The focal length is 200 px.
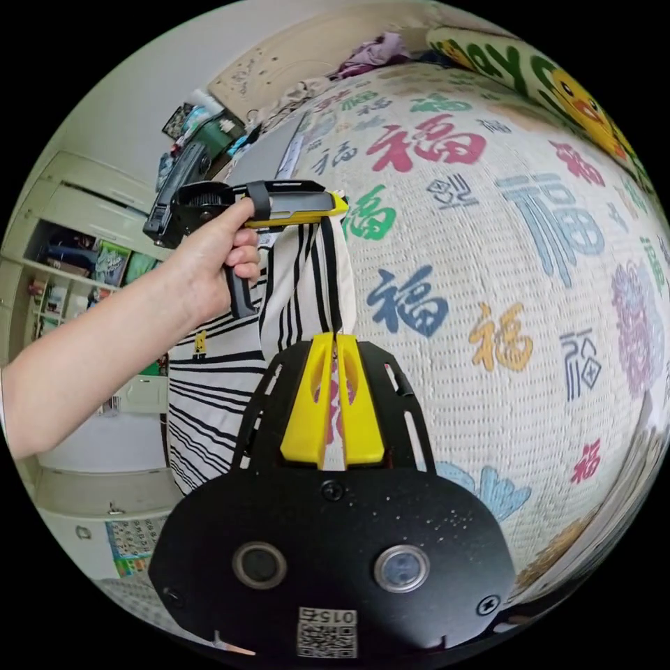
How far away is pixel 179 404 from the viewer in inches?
17.19

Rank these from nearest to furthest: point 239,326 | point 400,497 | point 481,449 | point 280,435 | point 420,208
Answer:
point 400,497, point 280,435, point 481,449, point 420,208, point 239,326

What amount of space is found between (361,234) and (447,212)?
112 millimetres

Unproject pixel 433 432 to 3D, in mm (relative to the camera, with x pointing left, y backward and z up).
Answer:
(-91, -162, -87)

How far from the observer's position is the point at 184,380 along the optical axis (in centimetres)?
42.9

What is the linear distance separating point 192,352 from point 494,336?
0.577 metres

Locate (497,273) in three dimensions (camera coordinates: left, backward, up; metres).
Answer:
(-0.159, -0.150, 0.066)

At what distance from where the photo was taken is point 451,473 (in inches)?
5.75

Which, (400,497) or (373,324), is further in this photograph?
(373,324)

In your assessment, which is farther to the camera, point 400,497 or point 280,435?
point 280,435

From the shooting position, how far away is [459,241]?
17.2 cm

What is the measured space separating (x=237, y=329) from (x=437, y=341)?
0.314m

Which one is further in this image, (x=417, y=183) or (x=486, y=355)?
(x=417, y=183)

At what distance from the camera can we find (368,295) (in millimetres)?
217

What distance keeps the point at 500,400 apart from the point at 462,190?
245 mm

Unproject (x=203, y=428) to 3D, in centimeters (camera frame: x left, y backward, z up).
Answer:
(29.3, -34.9, -19.3)

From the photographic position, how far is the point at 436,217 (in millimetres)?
188

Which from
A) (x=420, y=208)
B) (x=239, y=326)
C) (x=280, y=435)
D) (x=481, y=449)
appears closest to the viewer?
(x=280, y=435)

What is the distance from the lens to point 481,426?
14.1 cm

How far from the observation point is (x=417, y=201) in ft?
0.665

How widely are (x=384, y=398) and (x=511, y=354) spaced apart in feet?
0.499

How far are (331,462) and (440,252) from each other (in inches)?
10.60

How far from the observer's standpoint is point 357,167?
0.868ft
